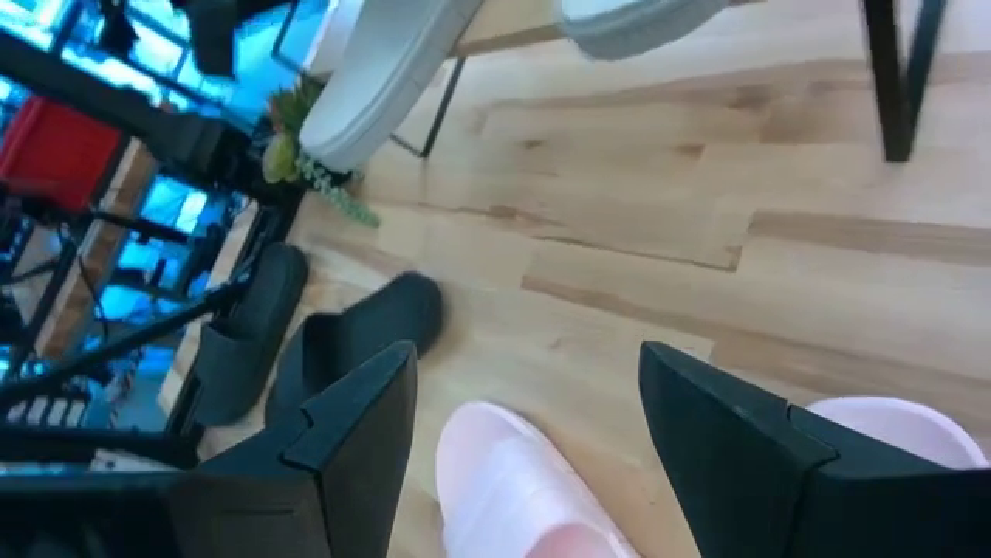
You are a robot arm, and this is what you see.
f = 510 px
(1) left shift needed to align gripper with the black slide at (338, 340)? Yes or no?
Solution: yes
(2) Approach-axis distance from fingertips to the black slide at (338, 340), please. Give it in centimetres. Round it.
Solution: around 34 cm
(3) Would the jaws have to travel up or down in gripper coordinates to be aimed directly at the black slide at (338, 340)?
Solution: down
